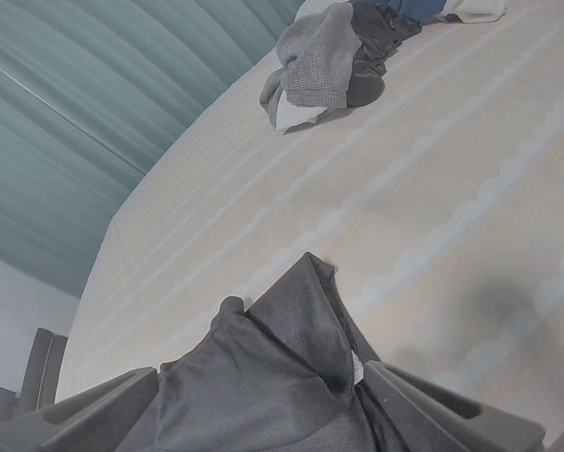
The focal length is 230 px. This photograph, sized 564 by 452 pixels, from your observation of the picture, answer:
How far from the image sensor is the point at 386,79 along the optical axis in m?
0.287

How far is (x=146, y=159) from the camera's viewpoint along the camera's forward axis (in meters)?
1.323

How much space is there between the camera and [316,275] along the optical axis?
0.174 metres

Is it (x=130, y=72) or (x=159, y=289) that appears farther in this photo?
(x=130, y=72)

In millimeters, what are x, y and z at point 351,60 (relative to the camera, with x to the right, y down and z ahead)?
(96, -222, 269)

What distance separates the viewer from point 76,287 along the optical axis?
1.642 meters

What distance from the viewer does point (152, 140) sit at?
1.271 metres

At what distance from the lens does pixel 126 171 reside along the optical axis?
131.5 cm

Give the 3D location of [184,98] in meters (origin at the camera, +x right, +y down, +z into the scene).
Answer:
(-0.561, -0.776, 1.206)

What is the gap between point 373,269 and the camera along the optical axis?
161 millimetres

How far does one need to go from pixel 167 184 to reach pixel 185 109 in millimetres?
864

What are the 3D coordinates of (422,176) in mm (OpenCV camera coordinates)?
(119, -44, 179)

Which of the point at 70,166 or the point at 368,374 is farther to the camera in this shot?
the point at 70,166

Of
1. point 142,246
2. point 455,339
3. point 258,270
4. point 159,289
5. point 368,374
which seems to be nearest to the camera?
point 368,374

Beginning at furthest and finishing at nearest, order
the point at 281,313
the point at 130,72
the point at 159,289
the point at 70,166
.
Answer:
the point at 70,166 → the point at 130,72 → the point at 159,289 → the point at 281,313

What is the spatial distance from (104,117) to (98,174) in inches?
15.56

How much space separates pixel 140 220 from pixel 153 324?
479mm

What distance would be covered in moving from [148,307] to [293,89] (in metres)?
0.396

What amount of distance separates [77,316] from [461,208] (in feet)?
3.885

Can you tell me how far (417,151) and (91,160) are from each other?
5.634ft

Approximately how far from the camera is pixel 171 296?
296mm

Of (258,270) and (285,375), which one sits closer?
(285,375)

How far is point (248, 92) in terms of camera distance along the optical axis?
67.5 cm
